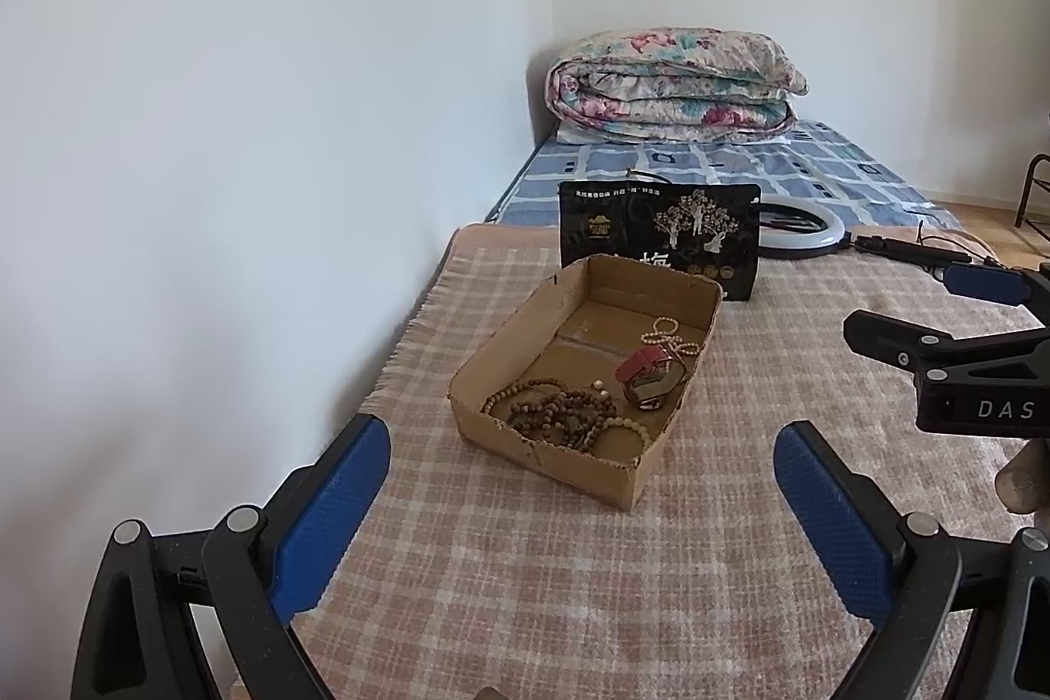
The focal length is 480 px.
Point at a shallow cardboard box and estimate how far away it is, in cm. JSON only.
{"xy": [500, 376], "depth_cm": 43.3}
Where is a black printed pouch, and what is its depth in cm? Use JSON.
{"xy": [661, 249], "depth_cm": 55.2}
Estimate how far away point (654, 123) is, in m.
1.26
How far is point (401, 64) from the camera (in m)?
0.53
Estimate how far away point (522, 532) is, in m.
0.32
